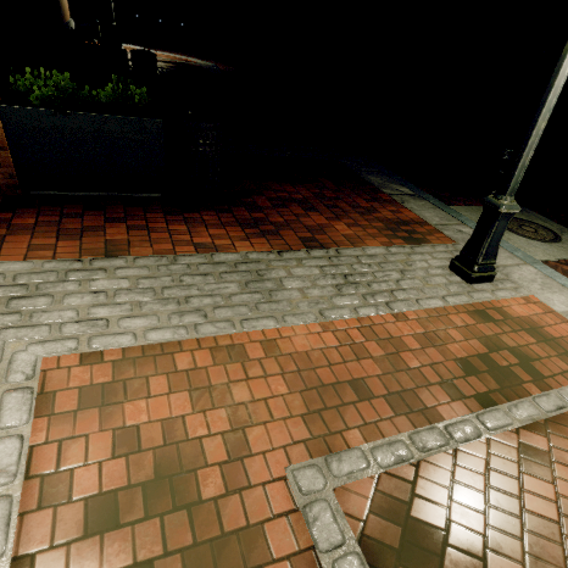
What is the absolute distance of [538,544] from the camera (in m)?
1.73

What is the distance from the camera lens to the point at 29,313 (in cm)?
288

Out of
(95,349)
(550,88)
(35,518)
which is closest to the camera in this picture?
(35,518)

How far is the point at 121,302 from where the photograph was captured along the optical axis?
3.11 metres

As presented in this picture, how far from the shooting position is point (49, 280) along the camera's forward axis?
3257 millimetres

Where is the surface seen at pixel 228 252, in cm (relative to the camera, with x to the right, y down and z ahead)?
(-53, -29, 402)

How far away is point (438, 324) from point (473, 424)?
3.78ft

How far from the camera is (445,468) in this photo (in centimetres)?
208

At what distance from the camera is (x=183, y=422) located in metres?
2.23

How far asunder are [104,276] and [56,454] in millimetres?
1701

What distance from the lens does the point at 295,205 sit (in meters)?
5.50

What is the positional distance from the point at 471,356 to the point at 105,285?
3005 millimetres

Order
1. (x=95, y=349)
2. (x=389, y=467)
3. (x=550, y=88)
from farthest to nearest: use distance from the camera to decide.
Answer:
(x=550, y=88)
(x=95, y=349)
(x=389, y=467)

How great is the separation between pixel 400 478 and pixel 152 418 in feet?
4.68

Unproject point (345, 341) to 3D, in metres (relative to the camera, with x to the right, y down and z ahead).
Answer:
(0.49, 0.46, 3.01)

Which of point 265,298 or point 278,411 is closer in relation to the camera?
point 278,411

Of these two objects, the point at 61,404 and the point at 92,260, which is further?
the point at 92,260

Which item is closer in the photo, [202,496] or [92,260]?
[202,496]

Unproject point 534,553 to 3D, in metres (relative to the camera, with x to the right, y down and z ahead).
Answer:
(1.24, 1.33, 1.69)

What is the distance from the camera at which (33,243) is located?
149 inches

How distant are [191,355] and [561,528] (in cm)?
241

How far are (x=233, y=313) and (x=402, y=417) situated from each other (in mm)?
1513

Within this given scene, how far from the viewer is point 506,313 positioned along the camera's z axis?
3.67 m
